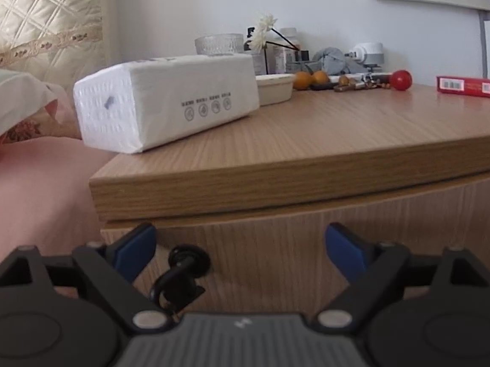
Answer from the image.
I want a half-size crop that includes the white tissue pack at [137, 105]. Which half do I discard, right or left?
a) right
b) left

a) right

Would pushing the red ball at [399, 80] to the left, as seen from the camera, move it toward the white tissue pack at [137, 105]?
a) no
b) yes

b) yes

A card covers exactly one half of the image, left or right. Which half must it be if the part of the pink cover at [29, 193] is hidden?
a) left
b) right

a) left

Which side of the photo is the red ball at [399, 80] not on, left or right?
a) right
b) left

b) left

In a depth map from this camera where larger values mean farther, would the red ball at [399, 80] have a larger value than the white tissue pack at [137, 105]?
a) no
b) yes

b) yes

